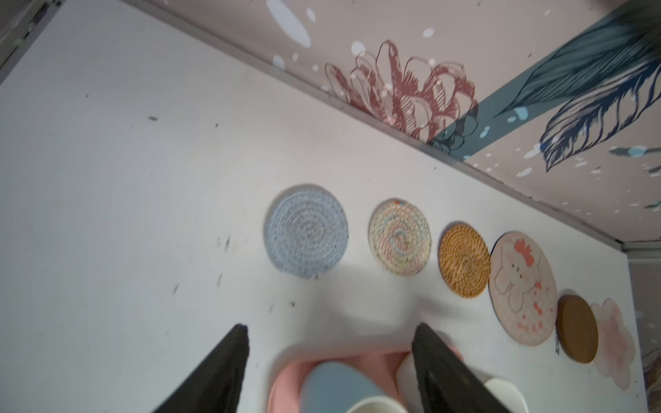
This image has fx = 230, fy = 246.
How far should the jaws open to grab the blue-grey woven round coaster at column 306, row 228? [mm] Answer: 107
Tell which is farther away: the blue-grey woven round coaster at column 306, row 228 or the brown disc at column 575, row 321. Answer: brown disc
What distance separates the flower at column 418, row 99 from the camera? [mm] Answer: 351
